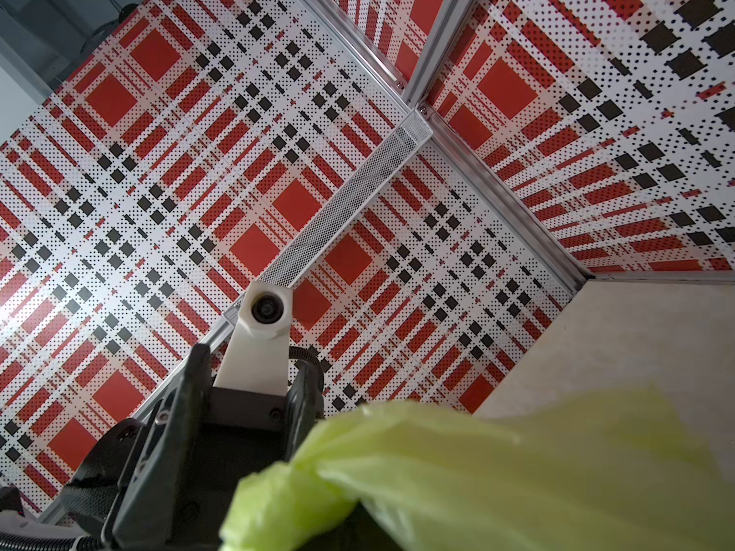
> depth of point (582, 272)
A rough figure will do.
Depth: 67 cm.
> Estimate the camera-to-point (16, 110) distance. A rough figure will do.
Somewhere near 59 cm.
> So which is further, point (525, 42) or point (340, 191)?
It would be point (340, 191).
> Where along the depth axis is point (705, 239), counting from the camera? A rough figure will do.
It's about 45 cm away.
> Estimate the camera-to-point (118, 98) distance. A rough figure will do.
It's 58 cm away.
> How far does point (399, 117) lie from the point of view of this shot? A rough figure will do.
Somewhere near 64 cm.
